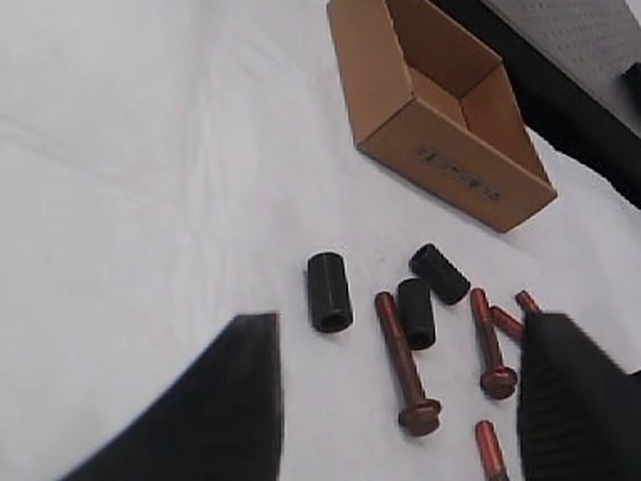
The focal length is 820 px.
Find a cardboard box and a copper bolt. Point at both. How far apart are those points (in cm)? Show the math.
Cardboard box: pixel (432, 56), depth ≈ 62.0 cm
Copper bolt: pixel (417, 416), depth ≈ 35.5 cm
Gap across the image ≈ 18.7 cm
Depth gap = 62.0 - 35.5 = 26.5 cm
Total distance = √(gap across the image² + depth gap²) = √(18.7² + 26.5²) = 32.4 cm
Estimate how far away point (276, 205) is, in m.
0.39
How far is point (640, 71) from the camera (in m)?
0.93
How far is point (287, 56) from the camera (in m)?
0.49
